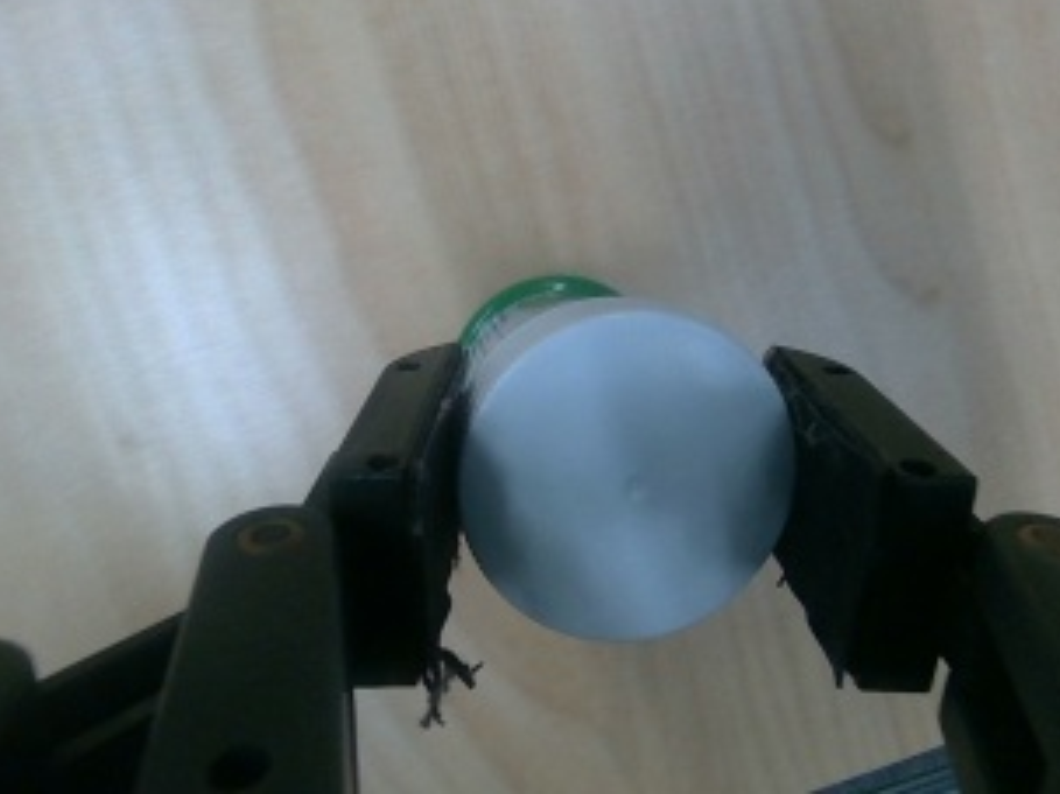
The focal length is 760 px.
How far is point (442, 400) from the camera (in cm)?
9.3
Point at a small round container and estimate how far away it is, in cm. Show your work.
Position in the image: (624, 484)
Edges: (626, 299), (626, 638)
Size in the image = 638 - 299 = 339 px
True size ≈ 3.9 cm
Depth = focal length · true size / size in the image = 760 · 3.9 / 339 = 8.7 cm
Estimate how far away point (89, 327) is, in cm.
14.0
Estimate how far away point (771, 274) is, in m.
0.15
